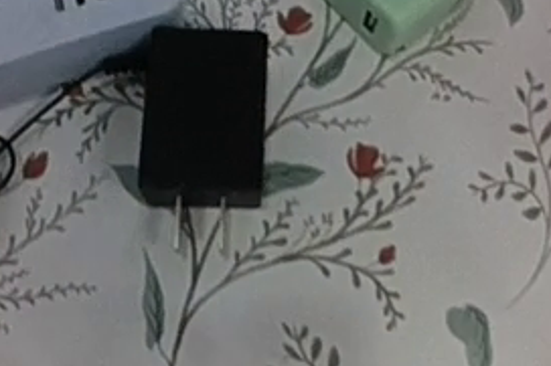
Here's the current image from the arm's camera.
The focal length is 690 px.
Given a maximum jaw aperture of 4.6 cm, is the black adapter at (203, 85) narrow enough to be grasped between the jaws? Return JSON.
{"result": true}
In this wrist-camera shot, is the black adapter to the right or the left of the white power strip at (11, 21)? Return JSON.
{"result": "right"}
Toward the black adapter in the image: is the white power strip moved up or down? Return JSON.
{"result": "down"}
